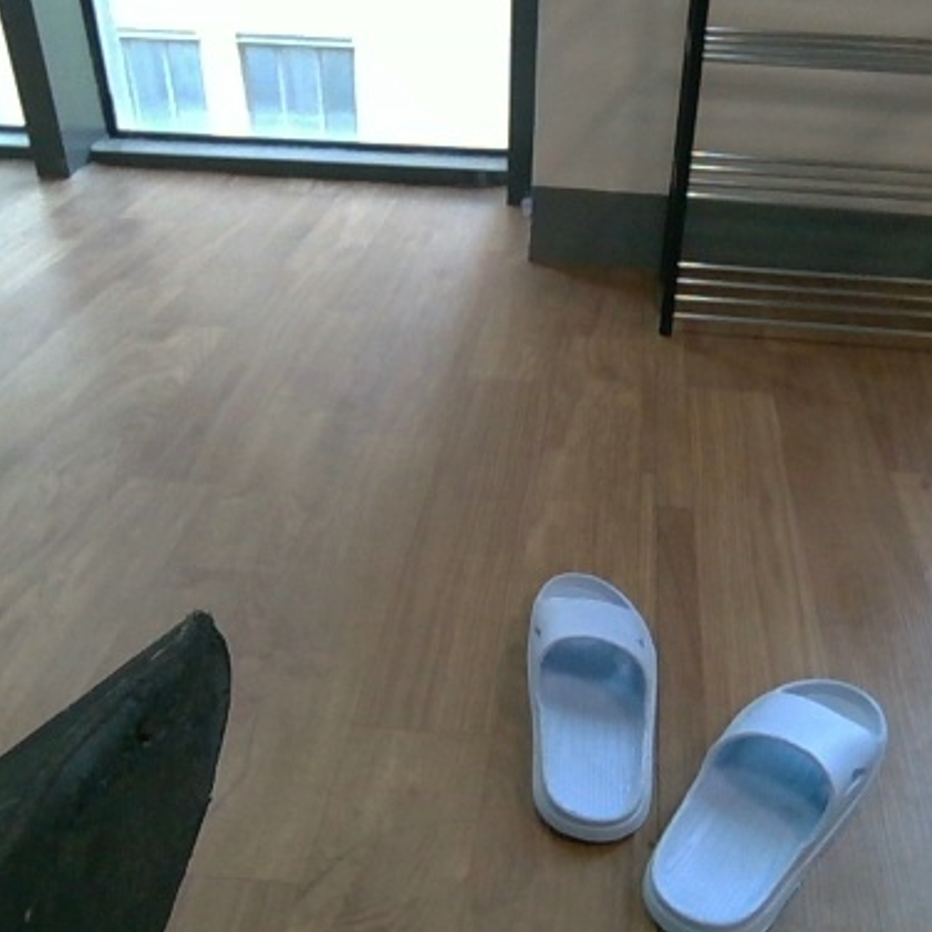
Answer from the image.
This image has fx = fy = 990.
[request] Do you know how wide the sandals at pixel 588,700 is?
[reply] 3.4 inches
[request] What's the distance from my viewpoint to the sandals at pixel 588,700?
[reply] 27.6 inches
